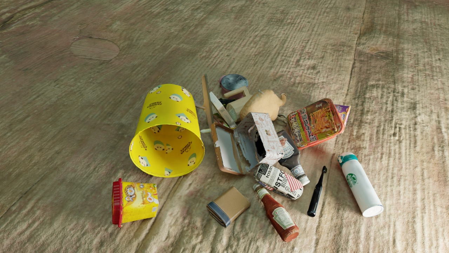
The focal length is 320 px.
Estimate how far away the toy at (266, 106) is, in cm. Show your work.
Edge pixels: (244, 104), (285, 104)
Actual size across the line of sight: about 15.3 cm
Size in the image = 285 - 244 = 41 px
Distance = focal length * actual size / size in the image = 320 * 15.3 / 41 = 119.4 cm
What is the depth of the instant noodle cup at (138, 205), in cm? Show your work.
Edge pixels: (120, 178), (120, 227)
Actual size across the line of sight: about 14.3 cm
Size in the image = 227 - 178 = 49 px
Distance = focal length * actual size / size in the image = 320 * 14.3 / 49 = 93.4 cm
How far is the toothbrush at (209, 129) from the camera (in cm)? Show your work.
Edge pixels: (201, 133), (233, 127)
Actual size across the line of sight: about 11.5 cm
Size in the image = sqrt((233 - 201)^2 + (133 - 127)^2) = 33 px
Distance = focal length * actual size / size in the image = 320 * 11.5 / 33 = 111.5 cm
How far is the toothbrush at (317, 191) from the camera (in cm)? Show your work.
Edge pixels: (323, 166), (310, 216)
Actual size across the line of sight: about 17.3 cm
Size in the image = sqrt((323 - 310)^2 + (216 - 166)^2) = 52 px
Distance = focal length * actual size / size in the image = 320 * 17.3 / 52 = 106.5 cm
